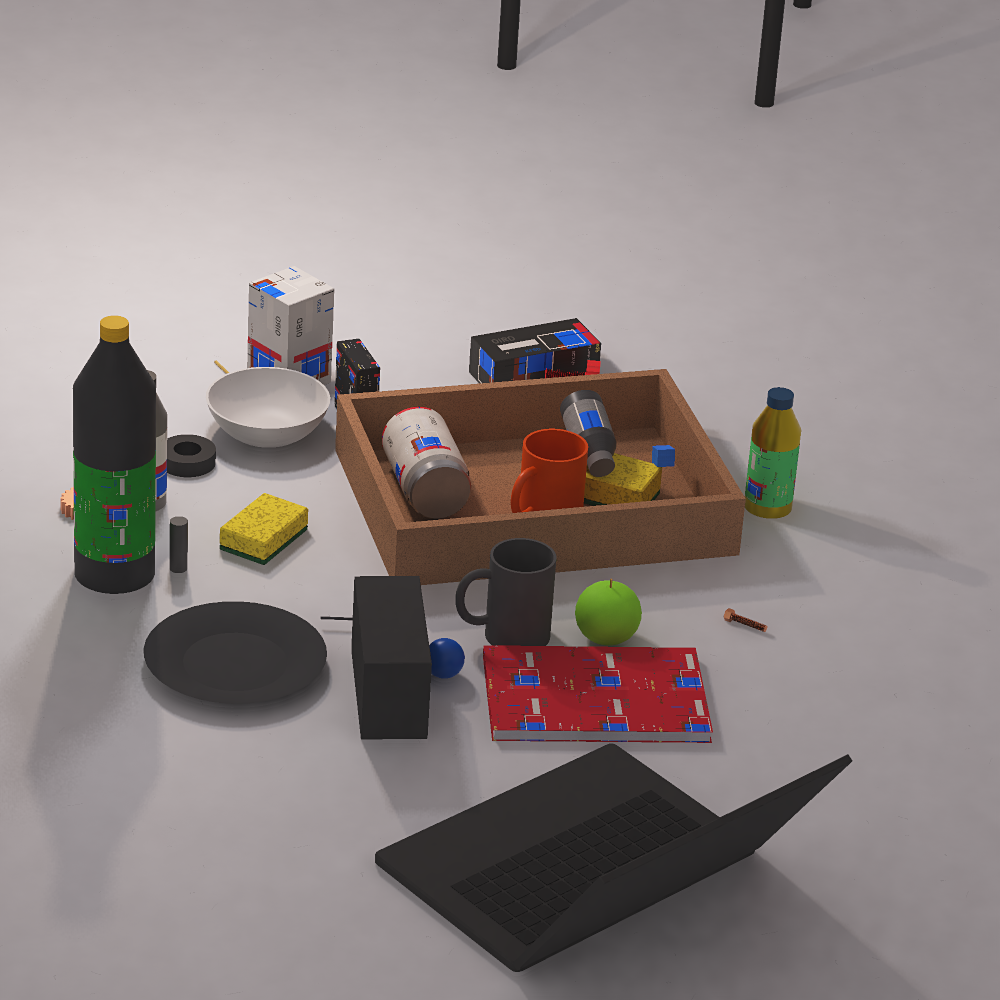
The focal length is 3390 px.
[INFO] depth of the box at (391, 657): 11.3 ft
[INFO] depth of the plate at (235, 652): 11.8 ft
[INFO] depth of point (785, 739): 11.5 ft
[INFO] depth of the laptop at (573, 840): 10.9 ft
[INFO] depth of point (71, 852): 10.8 ft
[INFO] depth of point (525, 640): 11.9 ft
